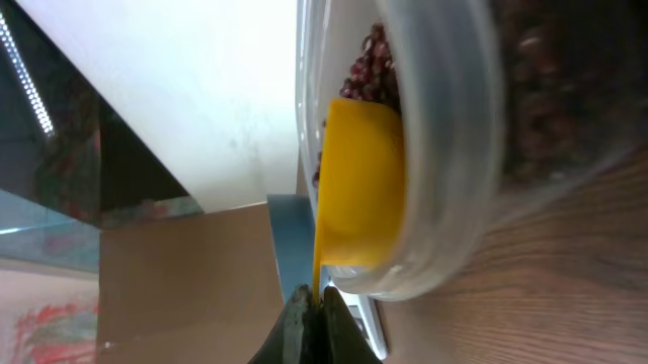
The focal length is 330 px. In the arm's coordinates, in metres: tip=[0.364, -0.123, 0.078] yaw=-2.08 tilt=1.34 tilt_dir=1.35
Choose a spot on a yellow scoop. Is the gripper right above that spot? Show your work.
Yellow scoop: at (360, 202)
Going straight down, the gripper lands at: (583, 243)
Gap right in the picture ≈ -0.019 m
Gap up in the picture ≈ 0.018 m
Picture right, in the arm's axes = (cos(yaw), sin(yaw)) = (cos(-2.08), sin(-2.08)) = (-0.487, -0.873)
Picture up, in the arm's axes = (-sin(yaw), cos(yaw)) = (0.873, -0.487)
Move = gap right × picture right + gap up × picture up = -0.019 × (-0.487, -0.873) + 0.018 × (0.873, -0.487) = (0.025, 0.008) m
Target = tip + move = (0.364, -0.123) + (0.025, 0.008) = (0.389, -0.115) m
Length of the move = √(0.025² + 0.008²) = 0.026 m
Lined up (within 0.02 m)? 0.026 ≥ 0.02, so no
